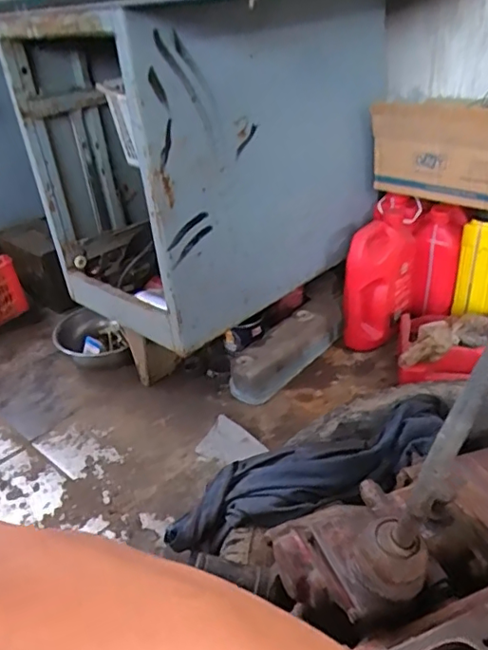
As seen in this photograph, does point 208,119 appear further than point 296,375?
No

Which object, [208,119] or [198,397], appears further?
[198,397]

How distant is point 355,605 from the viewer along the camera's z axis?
450 mm

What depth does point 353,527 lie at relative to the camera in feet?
1.644

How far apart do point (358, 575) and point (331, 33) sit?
962mm

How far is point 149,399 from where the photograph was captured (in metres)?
1.198

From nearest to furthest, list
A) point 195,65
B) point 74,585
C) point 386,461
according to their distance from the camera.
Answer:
point 74,585, point 386,461, point 195,65

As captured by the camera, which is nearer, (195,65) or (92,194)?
(195,65)

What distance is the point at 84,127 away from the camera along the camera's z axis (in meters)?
1.193

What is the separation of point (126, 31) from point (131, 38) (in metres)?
0.013

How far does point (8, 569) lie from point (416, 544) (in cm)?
34.3

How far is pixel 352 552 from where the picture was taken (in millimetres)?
466

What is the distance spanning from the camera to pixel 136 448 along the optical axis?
1059 millimetres

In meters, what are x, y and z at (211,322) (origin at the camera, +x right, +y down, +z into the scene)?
(-0.062, -0.005, 1.047)

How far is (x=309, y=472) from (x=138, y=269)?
0.661 m

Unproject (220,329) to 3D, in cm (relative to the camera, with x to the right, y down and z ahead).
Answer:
(-4.5, 1.0, 108.6)

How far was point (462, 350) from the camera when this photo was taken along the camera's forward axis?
1.060 metres

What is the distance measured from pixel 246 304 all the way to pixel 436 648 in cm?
76.3

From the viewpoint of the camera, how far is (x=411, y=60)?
1.257 metres

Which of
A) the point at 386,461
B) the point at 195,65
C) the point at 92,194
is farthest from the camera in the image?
the point at 92,194

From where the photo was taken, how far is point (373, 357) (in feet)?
4.134

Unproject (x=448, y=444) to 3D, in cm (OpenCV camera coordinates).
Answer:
(14.4, 8.4, 38.7)

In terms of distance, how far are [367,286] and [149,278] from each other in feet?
1.557
